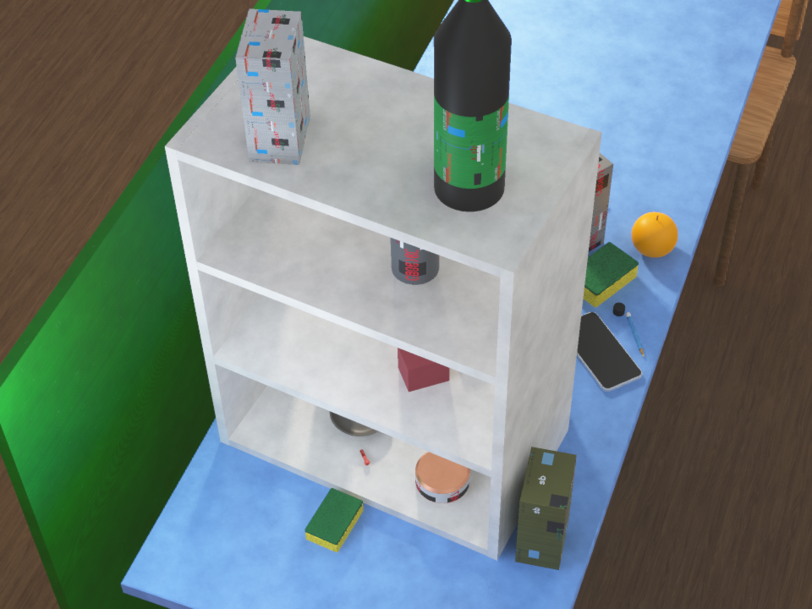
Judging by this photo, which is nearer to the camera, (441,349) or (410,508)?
(441,349)

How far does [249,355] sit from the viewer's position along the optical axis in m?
2.217

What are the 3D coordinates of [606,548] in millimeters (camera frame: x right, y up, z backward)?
(445, -543, -3302)

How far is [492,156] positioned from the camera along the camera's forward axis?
5.769 feet

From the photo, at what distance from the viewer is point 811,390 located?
11.752ft

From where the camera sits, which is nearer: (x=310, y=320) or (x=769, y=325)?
(x=310, y=320)

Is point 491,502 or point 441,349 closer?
point 441,349

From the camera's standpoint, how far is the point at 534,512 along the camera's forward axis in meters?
2.127

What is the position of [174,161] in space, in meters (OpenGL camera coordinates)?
(-0.299, 0.184, -1.917)

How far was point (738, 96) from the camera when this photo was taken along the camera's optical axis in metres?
2.921

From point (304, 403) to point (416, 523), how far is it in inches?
11.44

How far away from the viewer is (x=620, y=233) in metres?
2.681

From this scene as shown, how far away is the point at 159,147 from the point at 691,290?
6.297 feet

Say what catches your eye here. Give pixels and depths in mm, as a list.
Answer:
- sponge [607, 273]: 2568 mm
- pen [634, 332]: 2519 mm

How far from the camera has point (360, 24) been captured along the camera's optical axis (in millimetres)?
2939

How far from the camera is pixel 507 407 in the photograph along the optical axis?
195.5 centimetres

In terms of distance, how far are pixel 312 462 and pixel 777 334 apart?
1738 millimetres

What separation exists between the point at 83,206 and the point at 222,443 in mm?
1809
